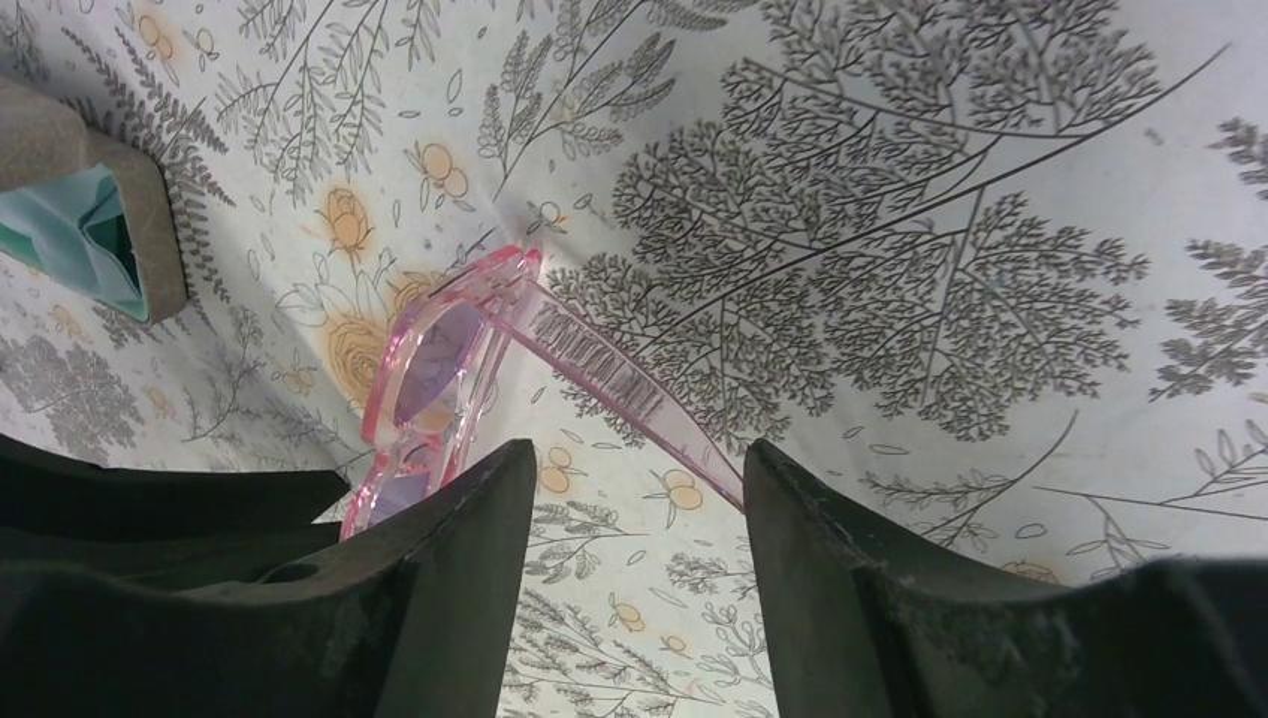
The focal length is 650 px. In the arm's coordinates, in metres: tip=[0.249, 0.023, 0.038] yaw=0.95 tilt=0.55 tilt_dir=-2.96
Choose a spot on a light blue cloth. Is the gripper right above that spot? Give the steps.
Light blue cloth: at (63, 228)
Spot straight below the gripper: (690, 374)
Gap right in the image ≈ -0.231 m
Gap up in the image ≈ 0.023 m
Image right, in the arm's axes = (cos(yaw), sin(yaw)) = (cos(0.95), sin(0.95)) = (0.582, 0.813)
Image up, in the arm's axes = (-sin(yaw), cos(yaw)) = (-0.813, 0.582)
Move = gap right * image right + gap up * image up = -0.231 * (0.582, 0.813) + 0.023 * (-0.813, 0.582) = (-0.153, -0.174) m
Goal = tip + move = (0.249, 0.023) + (-0.153, -0.174) = (0.096, -0.151) m
Length of the move = sqrt((-0.153)^2 + (-0.174)^2) = 0.232 m
Lined up (within 0.02 m)? 0.232 >= 0.02, so no
